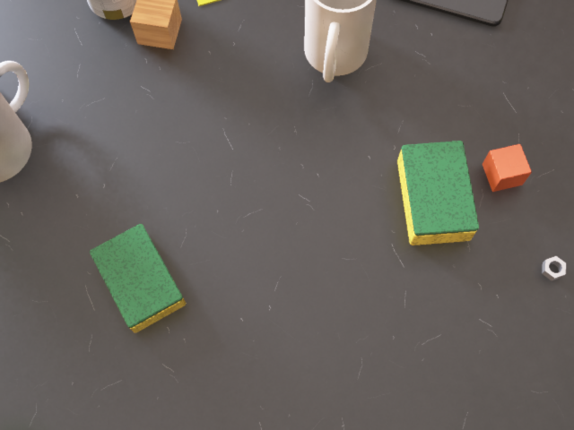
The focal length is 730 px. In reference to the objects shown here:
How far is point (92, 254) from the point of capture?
0.690m

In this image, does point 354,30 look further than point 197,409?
Yes

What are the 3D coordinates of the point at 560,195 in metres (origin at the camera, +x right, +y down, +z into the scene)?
(0.276, -0.019, 0.737)

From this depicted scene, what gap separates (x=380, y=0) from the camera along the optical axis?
825 millimetres

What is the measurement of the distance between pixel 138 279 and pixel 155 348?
0.217 ft

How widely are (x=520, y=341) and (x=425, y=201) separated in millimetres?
158

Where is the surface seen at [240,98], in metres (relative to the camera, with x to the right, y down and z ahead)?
(-0.049, -0.124, 0.781)

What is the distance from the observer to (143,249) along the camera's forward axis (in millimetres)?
691

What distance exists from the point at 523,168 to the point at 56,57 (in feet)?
1.663

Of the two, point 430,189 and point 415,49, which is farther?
point 415,49

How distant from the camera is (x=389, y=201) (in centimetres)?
73.7

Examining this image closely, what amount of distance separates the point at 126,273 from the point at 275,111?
23.3cm

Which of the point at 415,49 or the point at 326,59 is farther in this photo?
the point at 415,49

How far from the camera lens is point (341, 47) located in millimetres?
741

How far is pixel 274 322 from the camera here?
0.693 metres

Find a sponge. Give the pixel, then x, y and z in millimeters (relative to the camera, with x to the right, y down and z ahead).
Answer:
[137, 278], at (-139, 59, 681)

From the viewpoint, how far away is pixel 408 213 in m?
0.713

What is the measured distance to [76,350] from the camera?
685 mm
